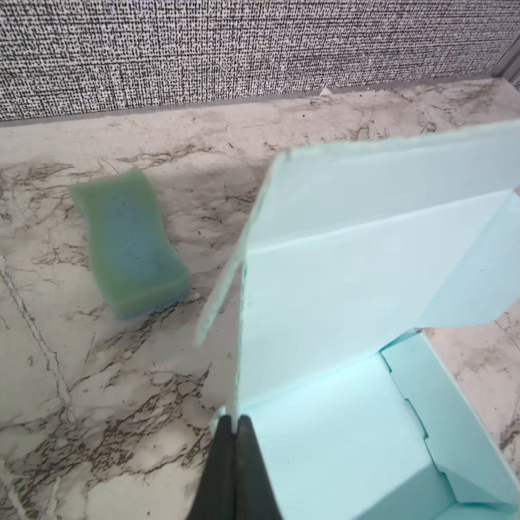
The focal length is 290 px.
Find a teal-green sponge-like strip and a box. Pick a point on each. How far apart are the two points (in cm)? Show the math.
Teal-green sponge-like strip: at (130, 248), depth ≈ 21.4 cm
Box: at (344, 292), depth ≈ 13.0 cm
Offset across the image ≈ 12.7 cm
Depth offset = 21.4 − 13.0 = 8.4 cm
Distance = √(offset across the image² + depth offset²) = √(12.7² + 8.4²) = 15.2 cm
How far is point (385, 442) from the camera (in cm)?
19.9
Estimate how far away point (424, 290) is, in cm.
16.0
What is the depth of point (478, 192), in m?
0.112
